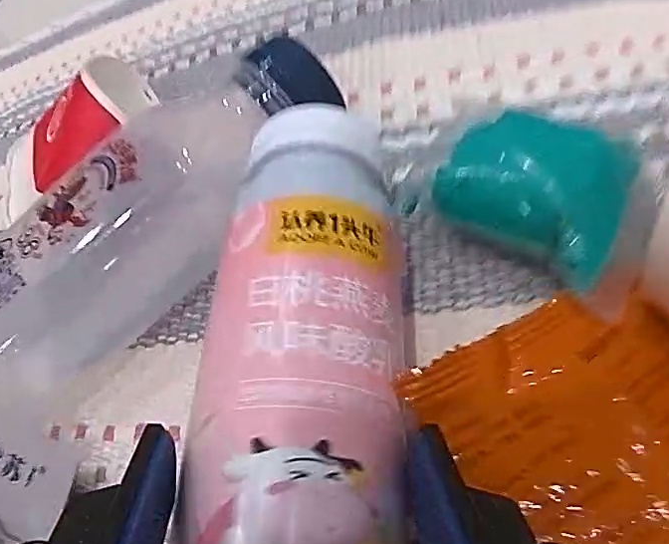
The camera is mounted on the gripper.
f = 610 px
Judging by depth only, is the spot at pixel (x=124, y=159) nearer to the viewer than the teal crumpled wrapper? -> no
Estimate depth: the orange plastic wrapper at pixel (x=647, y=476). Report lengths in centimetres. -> 10.9 cm
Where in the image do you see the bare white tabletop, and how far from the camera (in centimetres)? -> can't see any bare white tabletop
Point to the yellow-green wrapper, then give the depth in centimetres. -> no yellow-green wrapper in this image
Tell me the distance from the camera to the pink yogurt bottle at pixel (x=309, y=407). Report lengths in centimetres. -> 11.2 cm
